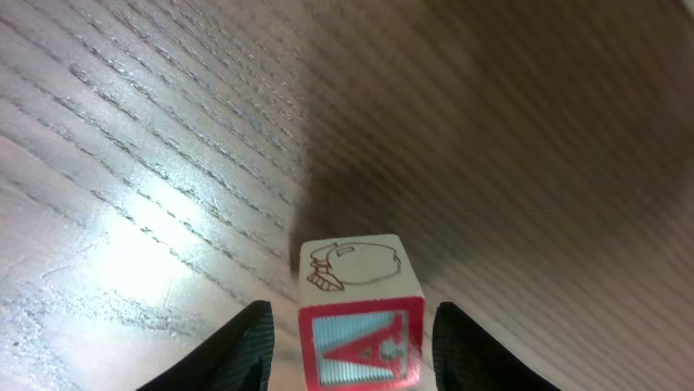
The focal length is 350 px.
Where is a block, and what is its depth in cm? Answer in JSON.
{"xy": [360, 289], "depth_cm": 8.4}
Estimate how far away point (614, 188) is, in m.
0.111
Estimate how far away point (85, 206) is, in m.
0.097
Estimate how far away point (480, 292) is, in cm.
12.1
